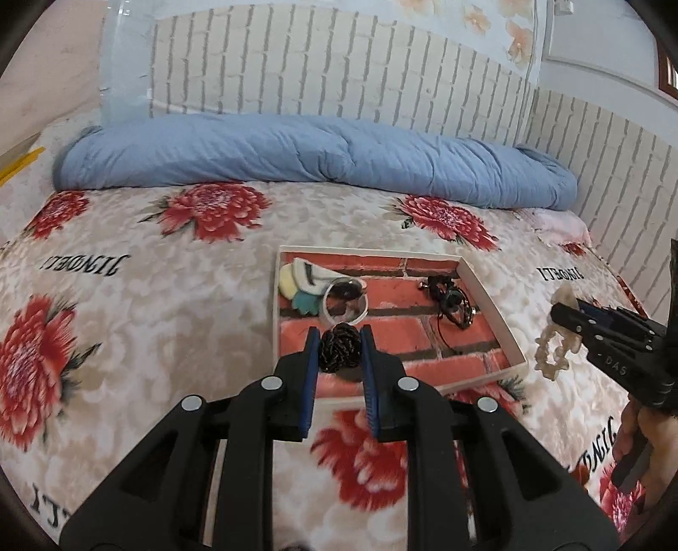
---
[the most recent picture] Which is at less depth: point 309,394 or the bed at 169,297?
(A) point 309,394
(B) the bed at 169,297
A
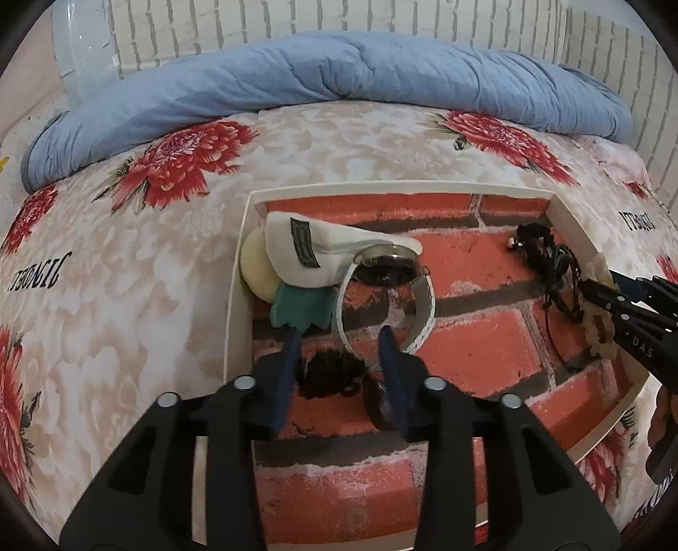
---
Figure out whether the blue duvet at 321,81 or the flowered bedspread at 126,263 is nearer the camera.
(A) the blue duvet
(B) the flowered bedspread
B
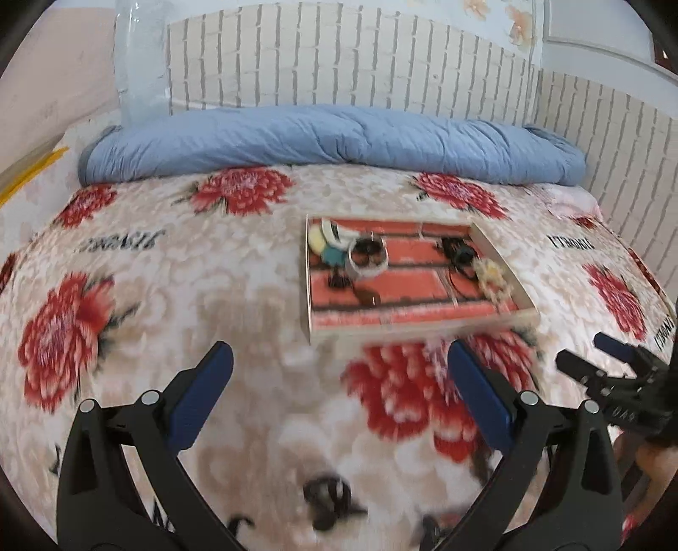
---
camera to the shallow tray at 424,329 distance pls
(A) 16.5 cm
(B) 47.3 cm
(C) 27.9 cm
C
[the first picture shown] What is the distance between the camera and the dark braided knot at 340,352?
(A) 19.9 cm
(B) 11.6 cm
B
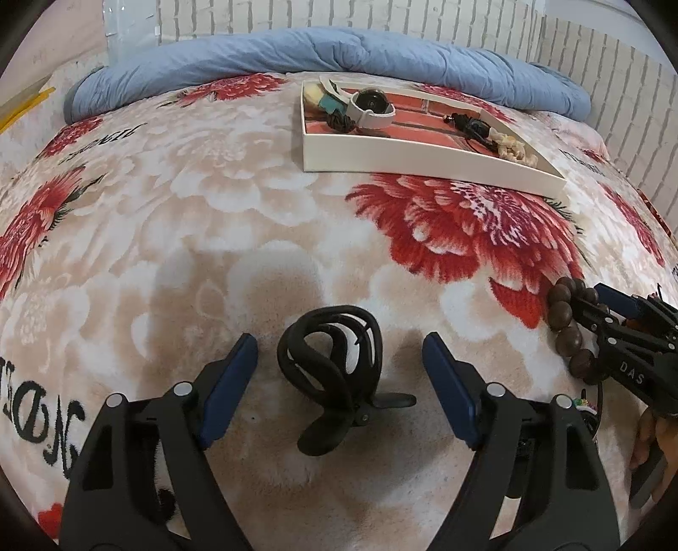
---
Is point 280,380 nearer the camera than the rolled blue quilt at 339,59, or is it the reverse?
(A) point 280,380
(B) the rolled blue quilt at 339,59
A
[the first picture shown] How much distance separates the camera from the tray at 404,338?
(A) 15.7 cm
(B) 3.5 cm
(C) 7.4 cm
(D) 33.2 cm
D
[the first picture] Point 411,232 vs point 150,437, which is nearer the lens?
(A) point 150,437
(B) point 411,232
A
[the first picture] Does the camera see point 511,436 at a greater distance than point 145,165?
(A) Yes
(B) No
B
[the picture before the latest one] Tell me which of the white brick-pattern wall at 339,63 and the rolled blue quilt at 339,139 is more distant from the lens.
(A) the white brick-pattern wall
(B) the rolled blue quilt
A
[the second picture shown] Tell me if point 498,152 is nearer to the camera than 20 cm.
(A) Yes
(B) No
B
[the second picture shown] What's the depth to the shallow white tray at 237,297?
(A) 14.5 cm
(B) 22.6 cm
A
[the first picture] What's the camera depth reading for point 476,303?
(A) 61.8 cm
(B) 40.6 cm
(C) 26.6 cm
B
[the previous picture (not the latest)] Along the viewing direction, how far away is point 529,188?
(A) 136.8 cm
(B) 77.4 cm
B
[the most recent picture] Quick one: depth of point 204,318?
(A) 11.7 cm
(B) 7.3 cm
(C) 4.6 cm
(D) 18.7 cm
A
